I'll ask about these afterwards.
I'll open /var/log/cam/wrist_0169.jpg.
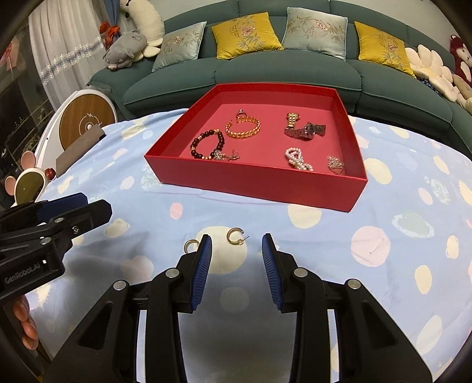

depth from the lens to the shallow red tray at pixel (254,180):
16.8 cm
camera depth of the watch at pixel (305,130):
23.2 cm
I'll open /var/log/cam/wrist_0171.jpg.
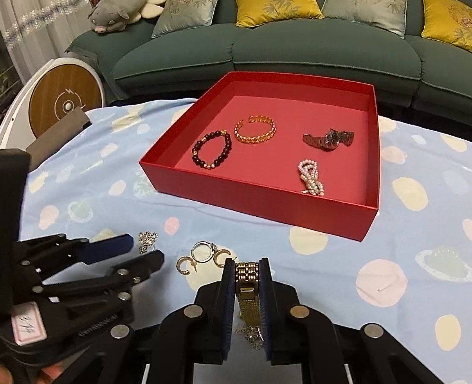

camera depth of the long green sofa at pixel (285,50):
72.4 cm
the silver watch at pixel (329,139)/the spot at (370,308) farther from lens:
The silver watch at pixel (329,139)
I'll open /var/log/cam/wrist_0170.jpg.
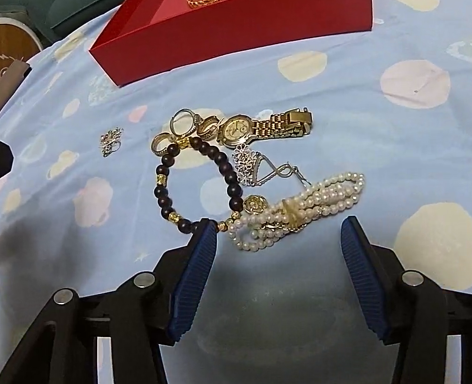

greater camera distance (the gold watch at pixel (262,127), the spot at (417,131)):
The gold watch at pixel (262,127)
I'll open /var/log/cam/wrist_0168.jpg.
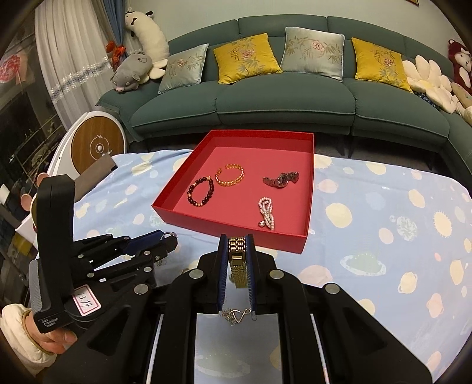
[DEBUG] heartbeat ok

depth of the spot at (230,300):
19.9 cm
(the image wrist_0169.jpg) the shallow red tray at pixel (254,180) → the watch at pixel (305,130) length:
12.8 cm
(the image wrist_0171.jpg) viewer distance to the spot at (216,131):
33.0 cm
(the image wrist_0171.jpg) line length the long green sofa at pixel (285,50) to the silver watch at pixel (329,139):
63.1 cm
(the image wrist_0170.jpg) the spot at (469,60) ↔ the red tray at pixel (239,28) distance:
16.9 cm
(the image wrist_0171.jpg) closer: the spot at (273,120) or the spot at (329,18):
The spot at (273,120)
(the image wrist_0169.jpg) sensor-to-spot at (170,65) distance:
101.1 cm
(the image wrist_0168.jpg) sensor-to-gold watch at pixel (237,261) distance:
11.6 cm
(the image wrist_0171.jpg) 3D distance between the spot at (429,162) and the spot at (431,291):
17.5 cm
